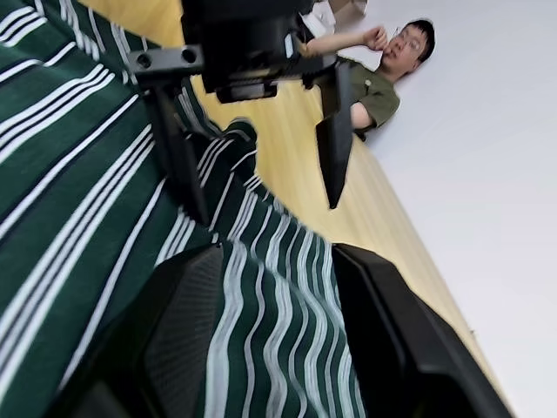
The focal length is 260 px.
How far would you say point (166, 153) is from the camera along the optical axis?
0.147 metres

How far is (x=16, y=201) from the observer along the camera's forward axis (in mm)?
96

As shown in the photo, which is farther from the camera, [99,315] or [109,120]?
[109,120]

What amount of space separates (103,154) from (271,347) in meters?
0.135

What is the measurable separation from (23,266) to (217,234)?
9.1 cm

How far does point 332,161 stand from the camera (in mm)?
147

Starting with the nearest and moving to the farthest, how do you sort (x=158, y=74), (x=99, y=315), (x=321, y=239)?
(x=99, y=315)
(x=158, y=74)
(x=321, y=239)

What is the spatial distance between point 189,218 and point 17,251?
0.077 metres

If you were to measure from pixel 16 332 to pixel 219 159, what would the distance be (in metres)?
0.147

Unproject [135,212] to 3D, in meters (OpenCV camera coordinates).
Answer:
(-0.071, -0.006, 0.131)

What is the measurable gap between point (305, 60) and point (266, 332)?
15.5 cm

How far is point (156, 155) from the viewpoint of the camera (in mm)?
158

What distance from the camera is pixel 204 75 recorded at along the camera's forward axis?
0.146 meters

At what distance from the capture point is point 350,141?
14.9cm

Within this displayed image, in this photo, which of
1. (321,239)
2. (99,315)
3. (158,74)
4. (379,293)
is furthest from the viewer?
(321,239)

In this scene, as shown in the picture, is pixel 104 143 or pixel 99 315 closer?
pixel 99 315

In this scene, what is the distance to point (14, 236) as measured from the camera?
91 mm

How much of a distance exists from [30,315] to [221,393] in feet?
0.253

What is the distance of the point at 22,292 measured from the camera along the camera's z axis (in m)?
0.086

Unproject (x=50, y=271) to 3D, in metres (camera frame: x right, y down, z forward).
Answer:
(-0.082, 0.017, 0.095)

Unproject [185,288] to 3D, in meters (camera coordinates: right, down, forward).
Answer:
(-0.025, 0.017, 0.071)

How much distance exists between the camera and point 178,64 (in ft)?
0.440

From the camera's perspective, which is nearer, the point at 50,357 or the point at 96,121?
the point at 50,357
